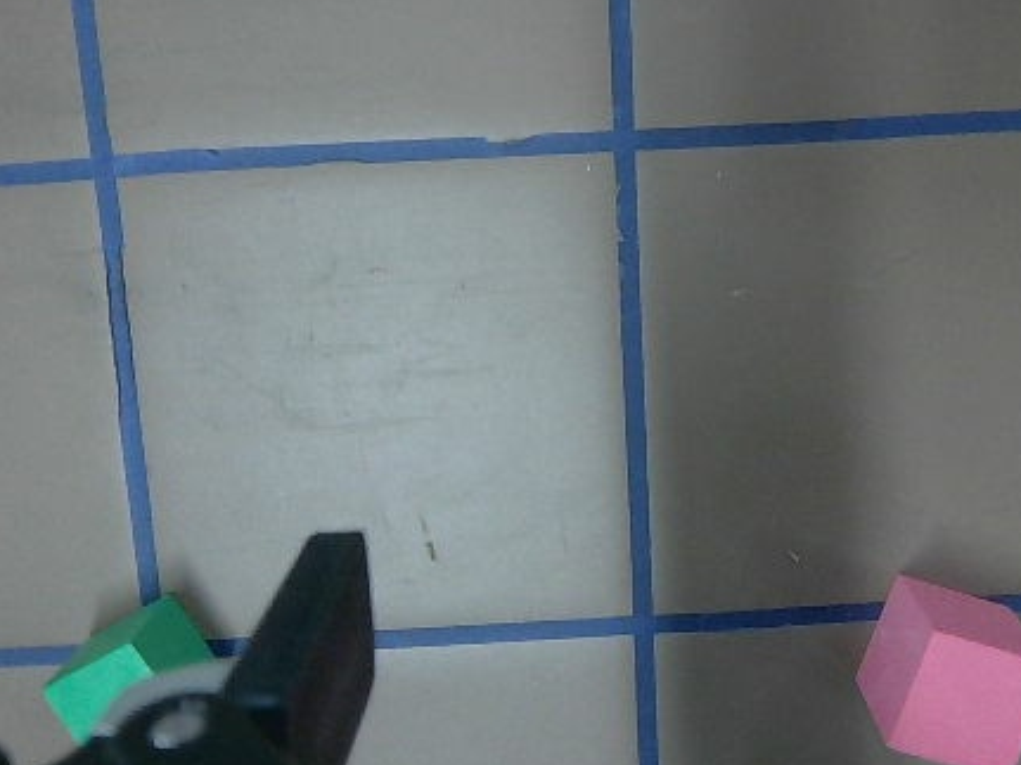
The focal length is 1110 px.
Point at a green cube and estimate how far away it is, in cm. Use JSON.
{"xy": [157, 640], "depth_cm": 50.7}
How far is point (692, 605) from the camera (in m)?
0.545
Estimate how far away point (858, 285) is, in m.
0.522
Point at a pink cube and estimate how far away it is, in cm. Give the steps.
Position in the image: (951, 692)
Endpoints: (927, 759), (977, 598)
Size in pixels = √((977 - 927)² + (759 - 598)²) = 169 px
Real size ≈ 7.9 cm
Distance from the camera = focal length · real size / size in pixels = 1110 · 7.9 / 169 = 51.9 cm
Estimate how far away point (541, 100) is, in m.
0.505
